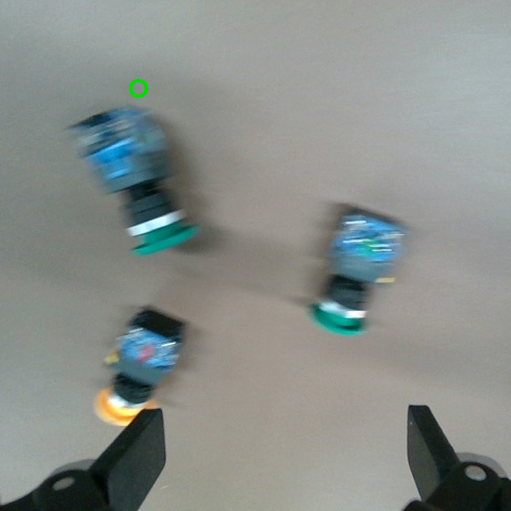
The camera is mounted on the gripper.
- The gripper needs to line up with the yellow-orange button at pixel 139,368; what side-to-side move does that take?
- Left by 10.8 cm
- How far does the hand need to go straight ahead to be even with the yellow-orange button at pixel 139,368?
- About 11.2 cm
